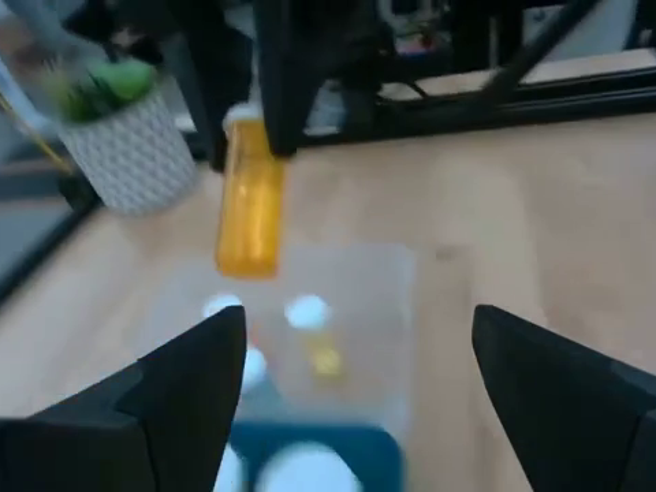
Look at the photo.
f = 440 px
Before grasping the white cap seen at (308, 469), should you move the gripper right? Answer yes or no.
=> no
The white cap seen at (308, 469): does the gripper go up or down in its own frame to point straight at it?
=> down
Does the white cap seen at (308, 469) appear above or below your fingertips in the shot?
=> below
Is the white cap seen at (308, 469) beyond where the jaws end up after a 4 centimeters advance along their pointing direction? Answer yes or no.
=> yes
